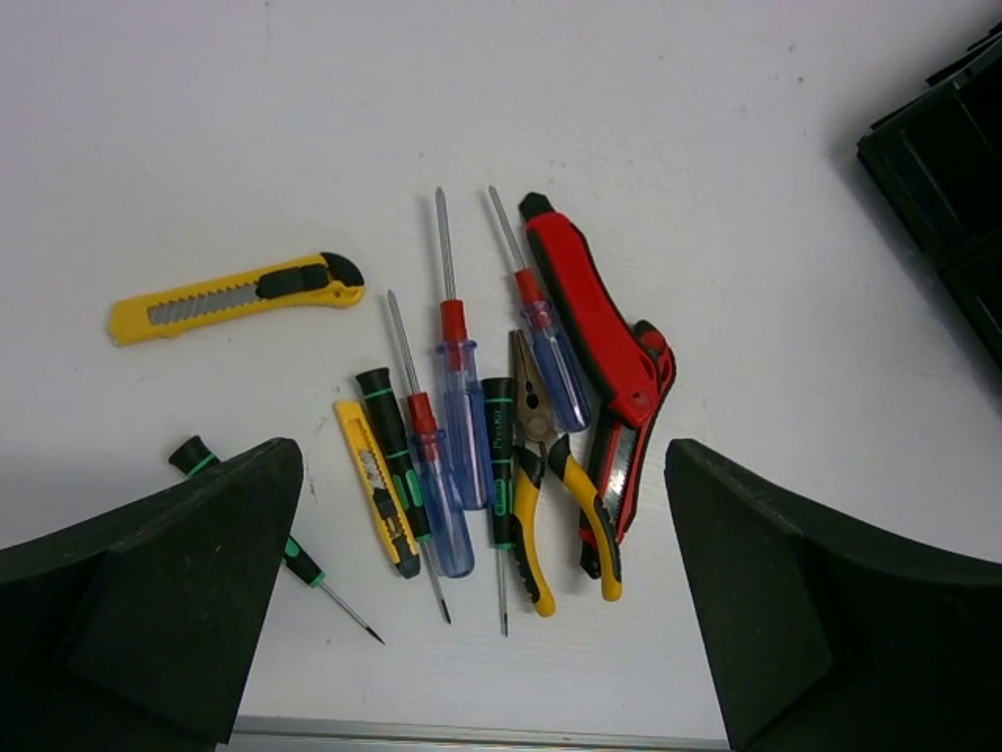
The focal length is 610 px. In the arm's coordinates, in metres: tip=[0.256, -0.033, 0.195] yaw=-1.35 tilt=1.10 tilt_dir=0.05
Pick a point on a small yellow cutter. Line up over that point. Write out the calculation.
Small yellow cutter: at (387, 513)
Where the gripper would land: (383, 479)
Error right in the picture ≈ 0.003 m
Error up in the picture ≈ -0.018 m
Picture right, in the arm's axes = (cos(yaw), sin(yaw)) = (cos(-1.35), sin(-1.35)) = (0.219, -0.976)
Picture up, in the arm's axes = (-sin(yaw), cos(yaw)) = (0.976, 0.219)
Move = error right × picture right + error up × picture up = 0.003 × (0.219, -0.976) + (-0.018) × (0.976, 0.219) = (-0.017, -0.007) m
Goal = tip + move = (0.256, -0.033) + (-0.017, -0.007) = (0.239, -0.040) m
Length of the move = √((-0.017)² + (-0.007)²) = 0.018 m
Lined up to begin with (within 0.02 m)? 0.018 < 0.02, so yes
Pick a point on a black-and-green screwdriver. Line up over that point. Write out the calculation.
Black-and-green screwdriver: at (193, 455)
Where the gripper would land: (383, 479)
Error right in the picture ≈ -0.092 m
Error up in the picture ≈ 0.010 m
Picture right, in the arm's axes = (cos(yaw), sin(yaw)) = (cos(-1.35), sin(-1.35)) = (0.219, -0.976)
Picture up, in the arm's axes = (-sin(yaw), cos(yaw)) = (0.976, 0.219)
Move = error right × picture right + error up × picture up = -0.092 × (0.219, -0.976) + 0.010 × (0.976, 0.219) = (-0.010, 0.092) m
Goal = tip + move = (0.256, -0.033) + (-0.010, 0.092) = (0.246, 0.059) m
Length of the move = √((-0.010)² + 0.092²) = 0.093 m
Lined up to begin with (within 0.02 m)? 0.093 ≥ 0.02, so no
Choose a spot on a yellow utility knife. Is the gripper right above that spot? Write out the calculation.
Yellow utility knife: at (321, 278)
Where the gripper would land: (383, 479)
Error right in the picture ≈ -0.037 m
Error up in the picture ≈ 0.106 m
Picture right, in the arm's axes = (cos(yaw), sin(yaw)) = (cos(-1.35), sin(-1.35)) = (0.219, -0.976)
Picture up, in the arm's axes = (-sin(yaw), cos(yaw)) = (0.976, 0.219)
Move = error right × picture right + error up × picture up = -0.037 × (0.219, -0.976) + 0.106 × (0.976, 0.219) = (0.095, 0.059) m
Goal = tip + move = (0.256, -0.033) + (0.095, 0.059) = (0.351, 0.026) m
Length of the move = √(0.095² + 0.059²) = 0.112 m
Lined up (within 0.02 m)? 0.112 ≥ 0.02, so no
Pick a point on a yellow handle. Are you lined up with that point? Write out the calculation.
Yellow handle: at (529, 466)
Where the gripper would land: (383, 479)
Error right in the picture ≈ 0.082 m
Error up in the picture ≈ 0.008 m
Picture right, in the arm's axes = (cos(yaw), sin(yaw)) = (cos(-1.35), sin(-1.35)) = (0.219, -0.976)
Picture up, in the arm's axes = (-sin(yaw), cos(yaw)) = (0.976, 0.219)
Move = error right × picture right + error up × picture up = 0.082 × (0.219, -0.976) + 0.008 × (0.976, 0.219) = (0.026, -0.078) m
Goal = tip + move = (0.256, -0.033) + (0.026, -0.078) = (0.282, -0.111) m
Length of the move = √(0.026² + (-0.078)²) = 0.082 m
Lined up (within 0.02 m)? 0.082 ≥ 0.02, so no
